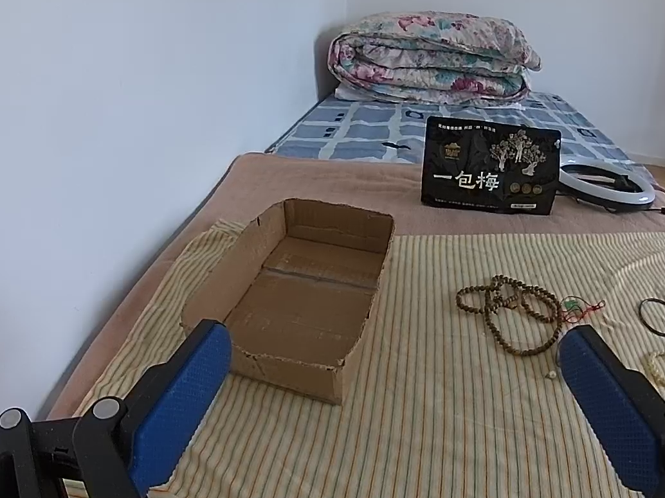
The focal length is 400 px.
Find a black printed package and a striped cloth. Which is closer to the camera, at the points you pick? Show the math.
Black printed package: at (482, 165), depth ≈ 65.1 cm
Striped cloth: at (460, 466), depth ≈ 28.1 cm
Compare the depths: 28.1 < 65.1
Closer to the camera: striped cloth
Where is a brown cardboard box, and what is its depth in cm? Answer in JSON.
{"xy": [292, 290], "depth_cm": 46.2}
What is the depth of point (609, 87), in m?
1.720
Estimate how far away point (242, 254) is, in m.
0.451
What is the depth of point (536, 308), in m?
0.456
